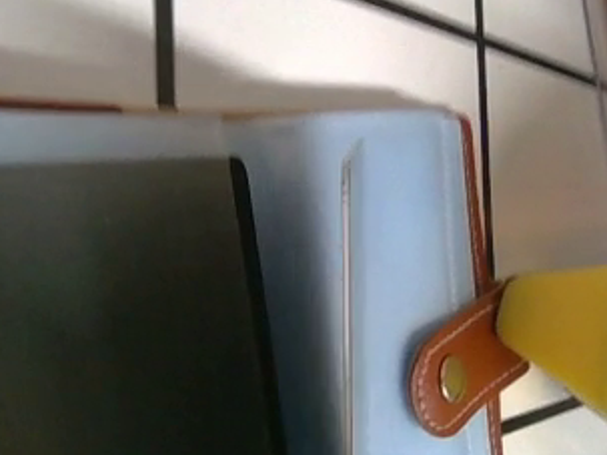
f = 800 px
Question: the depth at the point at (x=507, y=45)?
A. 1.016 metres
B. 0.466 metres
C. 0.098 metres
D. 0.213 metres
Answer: D.

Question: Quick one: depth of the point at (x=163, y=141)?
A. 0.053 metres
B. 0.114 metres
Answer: B.

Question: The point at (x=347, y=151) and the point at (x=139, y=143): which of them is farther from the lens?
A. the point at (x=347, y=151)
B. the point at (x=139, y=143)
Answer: A.

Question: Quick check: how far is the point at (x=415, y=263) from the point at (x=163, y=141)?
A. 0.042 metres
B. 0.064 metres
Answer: B.

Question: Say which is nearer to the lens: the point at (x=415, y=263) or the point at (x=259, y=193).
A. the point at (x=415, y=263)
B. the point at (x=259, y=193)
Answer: B.

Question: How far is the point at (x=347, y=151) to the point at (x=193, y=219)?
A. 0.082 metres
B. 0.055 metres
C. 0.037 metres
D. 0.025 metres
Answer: C.

